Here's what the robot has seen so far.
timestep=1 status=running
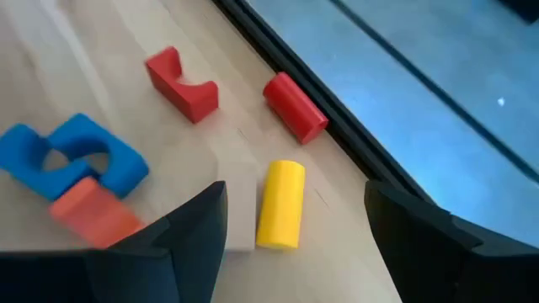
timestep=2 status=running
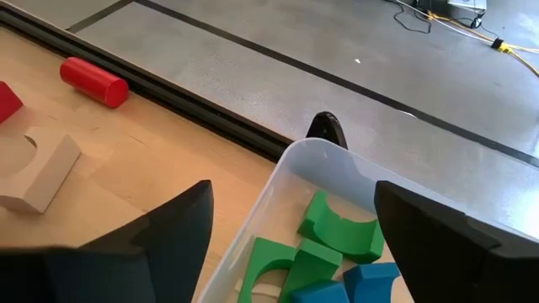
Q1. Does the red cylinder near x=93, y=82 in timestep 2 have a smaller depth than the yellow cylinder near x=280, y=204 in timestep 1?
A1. No

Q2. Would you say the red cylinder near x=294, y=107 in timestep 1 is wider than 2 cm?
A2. Yes

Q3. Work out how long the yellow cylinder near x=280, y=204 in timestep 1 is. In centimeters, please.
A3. 6.3

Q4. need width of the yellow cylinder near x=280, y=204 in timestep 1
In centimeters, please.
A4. 3.0

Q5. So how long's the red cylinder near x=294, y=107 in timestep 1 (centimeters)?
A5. 6.4

